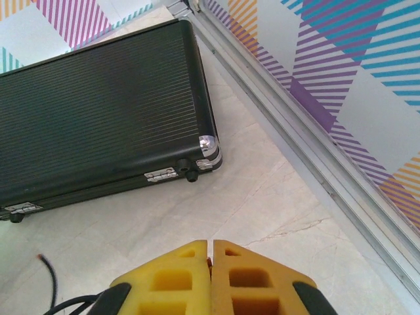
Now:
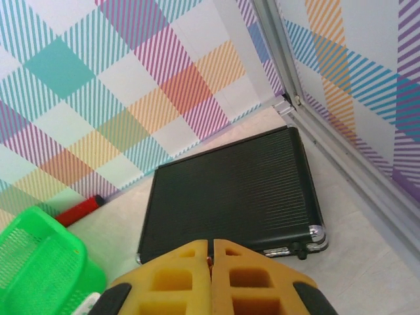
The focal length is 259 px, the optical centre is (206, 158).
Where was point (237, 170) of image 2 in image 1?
[111, 75]
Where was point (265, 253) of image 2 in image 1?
[147, 178]
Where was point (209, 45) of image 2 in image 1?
out of view
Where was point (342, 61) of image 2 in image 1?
out of view
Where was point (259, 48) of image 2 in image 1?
out of view
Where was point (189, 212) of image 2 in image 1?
[42, 135]
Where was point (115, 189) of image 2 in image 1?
out of view
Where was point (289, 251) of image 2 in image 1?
[175, 173]
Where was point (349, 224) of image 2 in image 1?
[246, 138]
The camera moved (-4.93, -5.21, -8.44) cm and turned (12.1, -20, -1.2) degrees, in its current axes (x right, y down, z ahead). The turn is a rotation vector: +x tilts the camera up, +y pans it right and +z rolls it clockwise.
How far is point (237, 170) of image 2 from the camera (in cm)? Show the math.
In image 1: (111, 75)
Lens distortion: small
Corrected for the turn = (111, 75) rotated by (-12.1, 20, 1.2) degrees = (209, 135)
Parallax in y = 135 − 170 = -35 px
Pixels from centre = 135 − 158 = -23 px
Depth = (focal length × move down − pixels from centre × move ahead) / parallax = (259 × (-5.21) − (-23) × (-8.44)) / (-35) = (-1349.39 − 194.12) / (-35) = -1543.51 / (-35) = 44.1 cm
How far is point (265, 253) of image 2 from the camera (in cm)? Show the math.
In image 1: (147, 178)
Lens distortion: small
Corrected for the turn = (147, 178) rotated by (-12.1, 20, 1.2) degrees = (237, 234)
Parallax in x = 237 − 265 = -28 px
Pixels from centre = 237 − 206 = 31 px
Depth = (focal length × move right − pixels from centre × move ahead) / parallax = (259 × (-4.93) − 31 × (-8.44)) / (-28) = (-1276.87 − (-261.64)) / (-28) = -1015.23 / (-28) = 36.3 cm
